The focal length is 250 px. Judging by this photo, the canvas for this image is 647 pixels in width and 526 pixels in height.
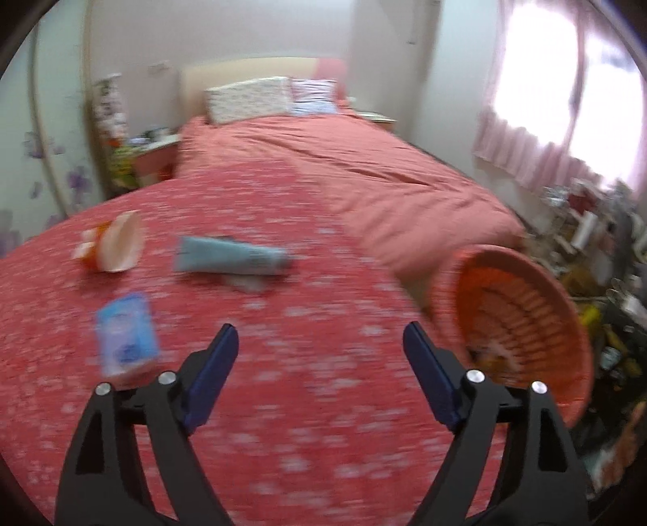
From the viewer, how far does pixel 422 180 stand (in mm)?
1004

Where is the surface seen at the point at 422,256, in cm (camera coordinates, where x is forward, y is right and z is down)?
(65.0, 27.7, -2.4)

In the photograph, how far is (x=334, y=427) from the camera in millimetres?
131

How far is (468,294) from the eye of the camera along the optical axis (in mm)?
323

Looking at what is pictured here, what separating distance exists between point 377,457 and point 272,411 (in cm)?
7.3

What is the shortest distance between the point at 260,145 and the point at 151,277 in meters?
1.208

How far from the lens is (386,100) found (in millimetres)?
2258

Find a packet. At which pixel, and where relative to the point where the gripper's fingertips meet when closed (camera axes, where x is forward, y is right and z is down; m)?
[125,336], offset (0.009, -0.150, 0.020)

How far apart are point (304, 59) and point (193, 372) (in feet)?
7.836

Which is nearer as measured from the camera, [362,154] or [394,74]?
[362,154]

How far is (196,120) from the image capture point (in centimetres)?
146.5

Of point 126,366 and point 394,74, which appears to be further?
point 394,74

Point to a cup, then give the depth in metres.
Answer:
(117, 247), 0.201 metres

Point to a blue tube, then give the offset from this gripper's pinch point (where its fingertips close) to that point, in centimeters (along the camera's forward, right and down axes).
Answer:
(231, 255), offset (7.4, -7.8, -4.3)

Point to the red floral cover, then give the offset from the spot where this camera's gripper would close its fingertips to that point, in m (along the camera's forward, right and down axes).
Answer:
[283,405], offset (0.010, -0.025, 0.055)

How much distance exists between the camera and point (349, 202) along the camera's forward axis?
0.805 metres

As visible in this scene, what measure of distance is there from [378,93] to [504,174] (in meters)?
1.546

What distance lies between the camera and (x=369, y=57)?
182.1cm

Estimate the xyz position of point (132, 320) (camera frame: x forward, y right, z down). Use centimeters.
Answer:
(15.1, -15.1, 4.4)

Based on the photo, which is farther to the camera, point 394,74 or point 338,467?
point 394,74

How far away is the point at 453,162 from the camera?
2.315m
